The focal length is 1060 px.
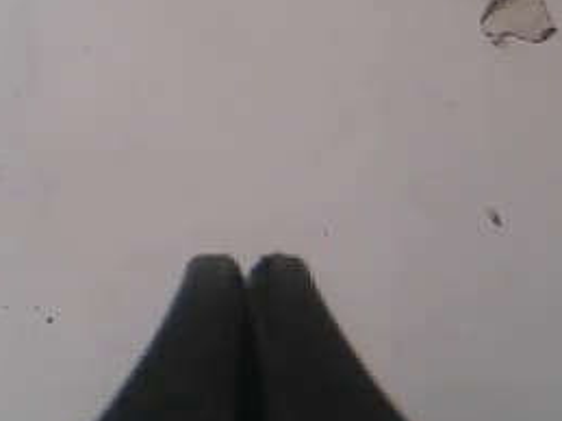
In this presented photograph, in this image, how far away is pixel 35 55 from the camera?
0.285m

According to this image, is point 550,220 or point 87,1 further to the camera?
point 87,1

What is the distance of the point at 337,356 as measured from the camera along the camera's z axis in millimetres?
96

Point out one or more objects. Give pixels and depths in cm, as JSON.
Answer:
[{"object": "small pale scrap", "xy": [519, 18], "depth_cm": 29.9}]

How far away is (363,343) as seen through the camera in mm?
242

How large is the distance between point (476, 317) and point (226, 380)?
0.532 feet

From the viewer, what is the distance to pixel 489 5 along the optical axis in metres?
0.301

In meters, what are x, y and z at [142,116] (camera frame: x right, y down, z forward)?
(-0.036, -0.024, 0.275)

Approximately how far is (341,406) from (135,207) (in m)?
0.177

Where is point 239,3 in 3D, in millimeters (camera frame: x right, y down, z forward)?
(-12, -59, 299)

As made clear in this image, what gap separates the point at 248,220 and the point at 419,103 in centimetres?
5.8

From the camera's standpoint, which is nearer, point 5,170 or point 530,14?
point 5,170

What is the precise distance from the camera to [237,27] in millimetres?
294

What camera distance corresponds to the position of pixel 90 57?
286mm

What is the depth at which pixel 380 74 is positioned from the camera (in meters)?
0.285

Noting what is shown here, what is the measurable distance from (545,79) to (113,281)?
4.97 inches

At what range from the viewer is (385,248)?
0.838 feet
